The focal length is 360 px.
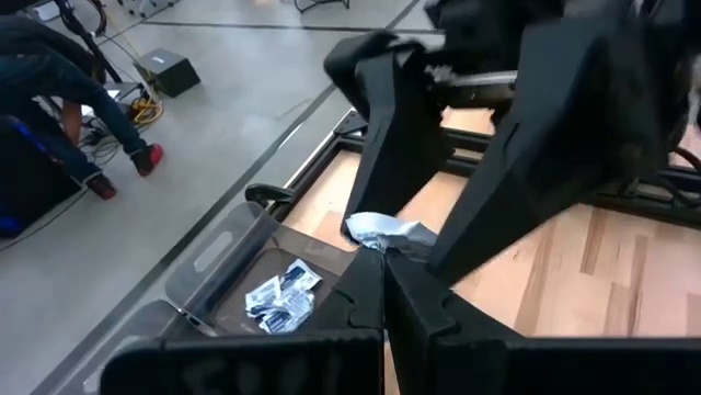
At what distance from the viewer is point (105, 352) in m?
0.34

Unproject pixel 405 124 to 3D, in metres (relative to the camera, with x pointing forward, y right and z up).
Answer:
(0.150, 0.022, 0.032)

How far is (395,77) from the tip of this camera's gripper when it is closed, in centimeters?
8.0

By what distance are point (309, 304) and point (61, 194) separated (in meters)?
2.57

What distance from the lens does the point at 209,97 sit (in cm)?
281.9

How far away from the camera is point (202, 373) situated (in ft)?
0.12

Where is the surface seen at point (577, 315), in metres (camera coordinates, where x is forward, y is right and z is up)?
(0.340, 0.217, -0.110)

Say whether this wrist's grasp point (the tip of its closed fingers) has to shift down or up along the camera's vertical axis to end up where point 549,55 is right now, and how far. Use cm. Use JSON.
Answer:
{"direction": "up", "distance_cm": 5.9}

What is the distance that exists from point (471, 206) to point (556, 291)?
0.32 meters

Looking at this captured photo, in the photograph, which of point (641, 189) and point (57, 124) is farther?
point (57, 124)

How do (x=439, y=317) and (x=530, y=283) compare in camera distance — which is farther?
(x=530, y=283)

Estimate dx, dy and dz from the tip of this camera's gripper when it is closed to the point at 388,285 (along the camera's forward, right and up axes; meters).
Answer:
(-0.022, -0.002, -0.002)

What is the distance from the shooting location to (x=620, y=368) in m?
0.04

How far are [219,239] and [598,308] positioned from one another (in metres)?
0.41

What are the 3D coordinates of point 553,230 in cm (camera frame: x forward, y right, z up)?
(40.5, 23.0, -3.4)

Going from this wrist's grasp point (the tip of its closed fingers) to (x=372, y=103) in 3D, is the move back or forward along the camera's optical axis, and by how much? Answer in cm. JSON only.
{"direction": "forward", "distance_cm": 4.7}

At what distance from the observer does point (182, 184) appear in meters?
2.12

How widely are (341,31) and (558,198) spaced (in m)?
3.41

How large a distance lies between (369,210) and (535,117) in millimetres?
65

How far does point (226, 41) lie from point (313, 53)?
1.21 metres

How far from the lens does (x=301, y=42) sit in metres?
3.17

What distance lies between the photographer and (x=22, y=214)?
6.831 ft

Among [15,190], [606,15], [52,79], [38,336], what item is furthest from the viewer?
[15,190]

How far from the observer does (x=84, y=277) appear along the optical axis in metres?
1.76

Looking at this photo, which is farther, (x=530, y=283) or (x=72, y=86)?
(x=72, y=86)

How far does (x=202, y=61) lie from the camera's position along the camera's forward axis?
10.959ft

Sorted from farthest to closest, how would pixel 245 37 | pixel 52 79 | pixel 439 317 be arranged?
pixel 245 37 > pixel 52 79 > pixel 439 317
